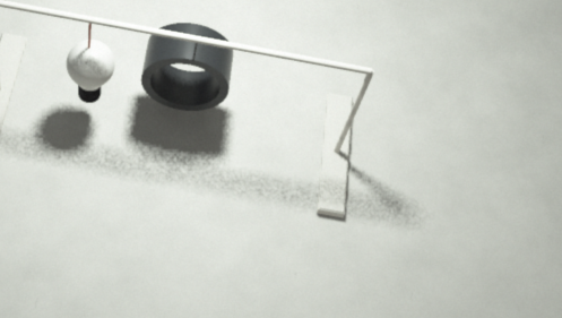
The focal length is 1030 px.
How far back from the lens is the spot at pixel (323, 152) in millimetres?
approx. 1181mm
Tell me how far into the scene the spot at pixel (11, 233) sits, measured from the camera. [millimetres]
approx. 1069mm
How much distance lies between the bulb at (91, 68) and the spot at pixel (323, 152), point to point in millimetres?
approx. 289mm
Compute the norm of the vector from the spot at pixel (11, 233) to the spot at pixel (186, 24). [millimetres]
approx. 289mm
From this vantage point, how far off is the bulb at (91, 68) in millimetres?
approx. 1059mm
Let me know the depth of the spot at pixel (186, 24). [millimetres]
approx. 1088mm
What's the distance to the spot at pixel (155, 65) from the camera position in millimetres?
approx. 1077mm
